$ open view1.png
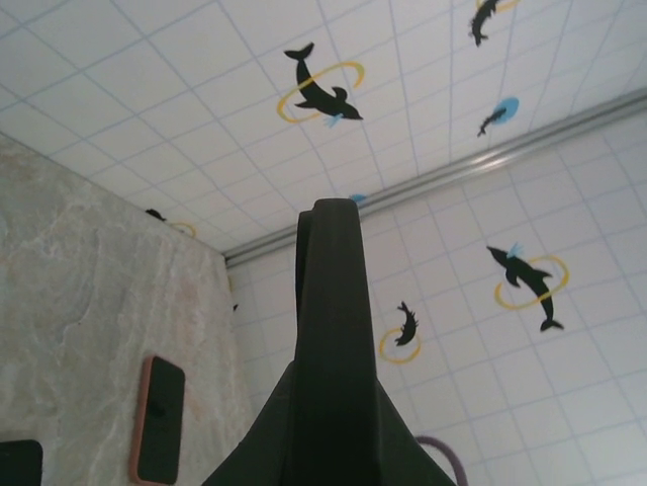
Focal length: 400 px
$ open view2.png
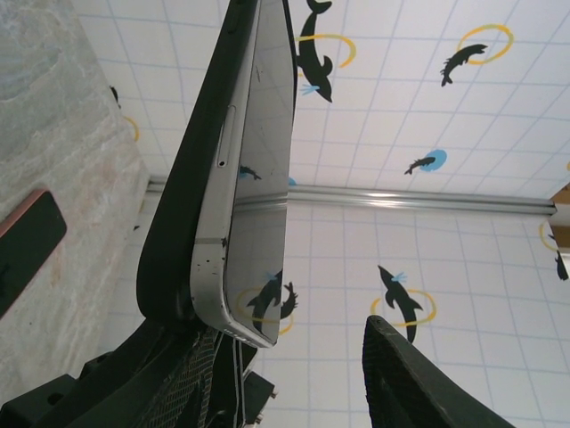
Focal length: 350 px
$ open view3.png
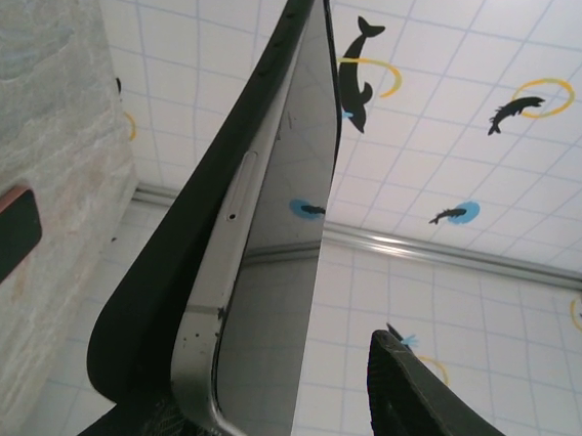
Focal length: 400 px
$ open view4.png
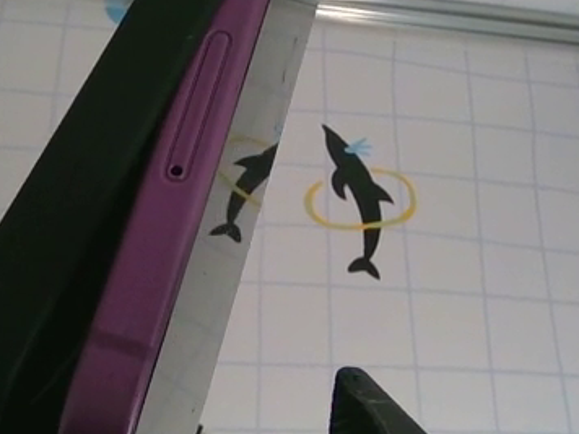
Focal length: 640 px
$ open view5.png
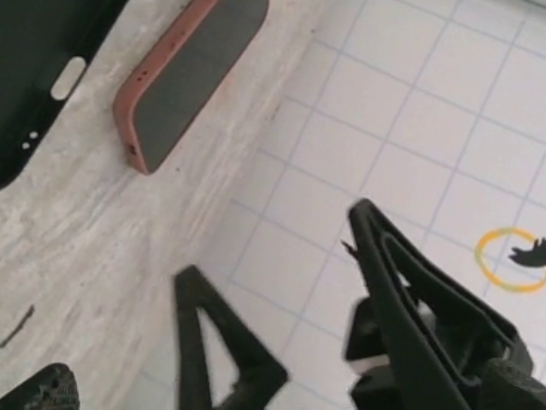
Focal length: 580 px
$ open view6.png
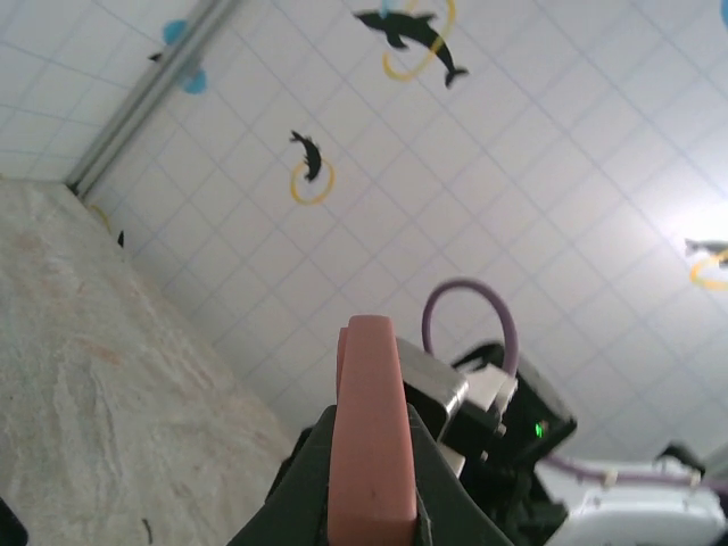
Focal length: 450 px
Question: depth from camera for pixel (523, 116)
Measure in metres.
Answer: 0.652

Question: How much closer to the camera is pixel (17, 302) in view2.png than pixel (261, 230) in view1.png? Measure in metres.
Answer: 0.453

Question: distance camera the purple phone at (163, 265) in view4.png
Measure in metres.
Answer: 0.072

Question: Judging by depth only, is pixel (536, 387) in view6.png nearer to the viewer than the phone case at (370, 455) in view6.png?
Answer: Nope.

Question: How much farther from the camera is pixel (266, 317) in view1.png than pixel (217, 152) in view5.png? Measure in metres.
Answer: 0.380

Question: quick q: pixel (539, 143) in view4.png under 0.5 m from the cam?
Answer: Nope.

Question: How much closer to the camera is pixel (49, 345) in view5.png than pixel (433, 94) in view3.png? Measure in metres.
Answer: 0.213

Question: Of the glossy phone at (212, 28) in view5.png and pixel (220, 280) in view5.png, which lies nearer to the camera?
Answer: glossy phone at (212, 28) in view5.png

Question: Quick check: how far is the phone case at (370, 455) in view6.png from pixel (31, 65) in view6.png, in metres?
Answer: 0.701

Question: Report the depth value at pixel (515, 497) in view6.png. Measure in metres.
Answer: 0.282

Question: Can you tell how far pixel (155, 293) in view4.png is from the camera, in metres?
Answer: 0.071

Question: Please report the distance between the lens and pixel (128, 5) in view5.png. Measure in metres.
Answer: 0.253

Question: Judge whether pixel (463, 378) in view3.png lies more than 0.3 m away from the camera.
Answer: Yep.

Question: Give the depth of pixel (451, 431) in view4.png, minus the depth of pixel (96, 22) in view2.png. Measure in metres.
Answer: 0.210

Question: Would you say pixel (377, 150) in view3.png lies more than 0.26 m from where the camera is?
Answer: Yep.

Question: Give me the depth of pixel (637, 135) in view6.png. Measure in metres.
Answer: 0.630

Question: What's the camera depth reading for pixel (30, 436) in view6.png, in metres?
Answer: 0.413

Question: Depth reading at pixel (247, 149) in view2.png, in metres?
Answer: 0.093

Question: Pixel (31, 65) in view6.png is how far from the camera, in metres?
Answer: 0.552

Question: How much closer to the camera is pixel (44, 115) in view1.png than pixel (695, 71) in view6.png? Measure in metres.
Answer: 0.160

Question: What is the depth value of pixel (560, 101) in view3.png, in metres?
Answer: 0.537

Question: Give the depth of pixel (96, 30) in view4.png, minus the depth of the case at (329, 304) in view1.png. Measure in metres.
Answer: 0.661

